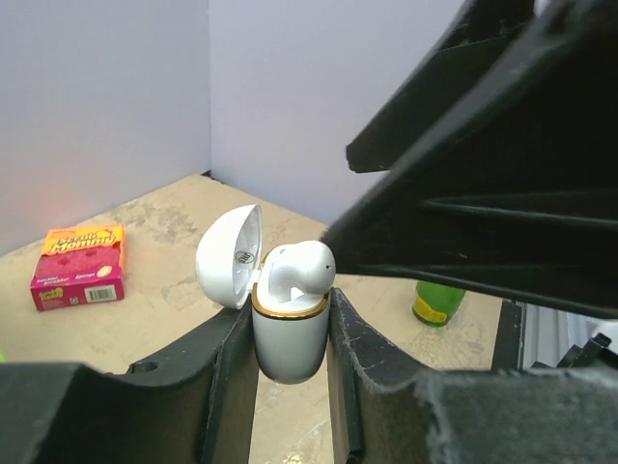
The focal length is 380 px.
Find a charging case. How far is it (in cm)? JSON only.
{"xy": [291, 329], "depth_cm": 10.0}
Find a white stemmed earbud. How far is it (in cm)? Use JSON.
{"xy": [303, 266], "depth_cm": 9.6}
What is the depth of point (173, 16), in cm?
68.1
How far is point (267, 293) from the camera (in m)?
0.103
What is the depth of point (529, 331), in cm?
58.1
